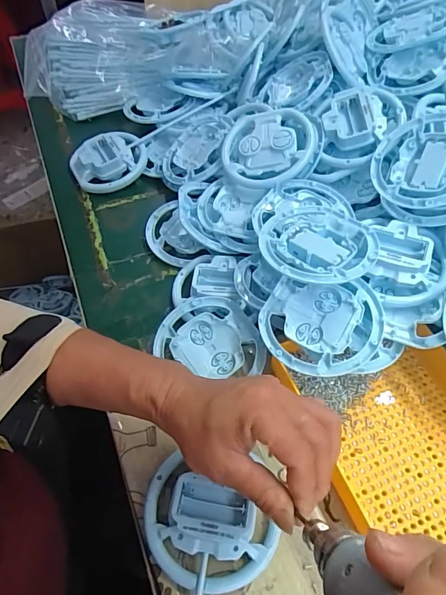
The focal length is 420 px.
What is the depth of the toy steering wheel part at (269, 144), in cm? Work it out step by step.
Endpoints: (221, 148), (316, 148)
True span ≈ 10.7 cm
Span in pixels = 316 - 221 = 95 px
Distance from the camera = focal length × true span / span in pixels = 420 × 10.7 / 95 = 47.3 cm
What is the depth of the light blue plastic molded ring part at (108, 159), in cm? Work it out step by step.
Endpoints: (69, 161), (147, 161)
True span ≈ 10.4 cm
Span in pixels = 147 - 69 = 78 px
Distance from the camera = focal length × true span / span in pixels = 420 × 10.4 / 78 = 56.0 cm
